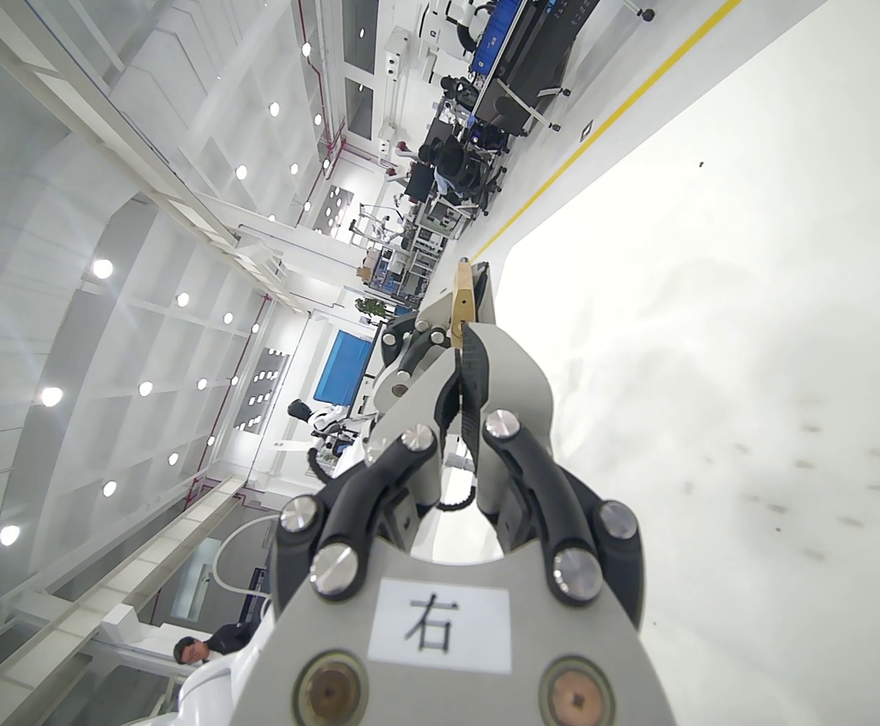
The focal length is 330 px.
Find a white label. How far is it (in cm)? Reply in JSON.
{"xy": [423, 623], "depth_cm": 5.1}
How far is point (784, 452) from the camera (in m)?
0.150
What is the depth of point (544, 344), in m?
0.417
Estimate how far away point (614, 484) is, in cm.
24.7
